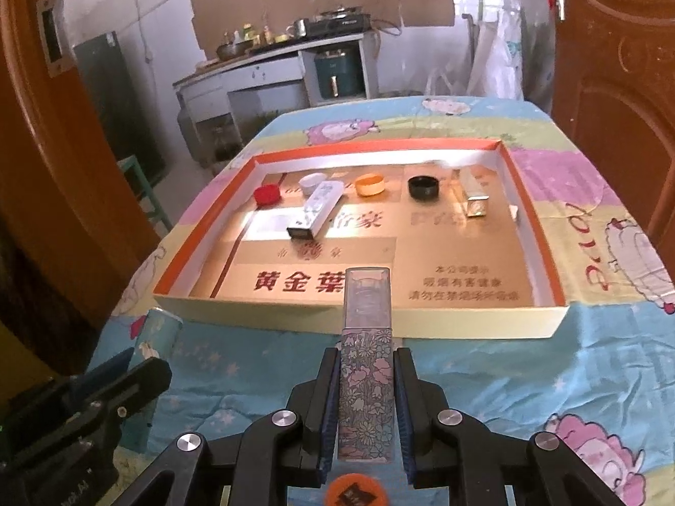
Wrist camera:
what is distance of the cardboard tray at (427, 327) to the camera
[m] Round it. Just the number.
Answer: 0.18
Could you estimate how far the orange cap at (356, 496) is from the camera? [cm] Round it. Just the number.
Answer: 12
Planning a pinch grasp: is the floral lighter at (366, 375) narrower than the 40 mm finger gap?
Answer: Yes.
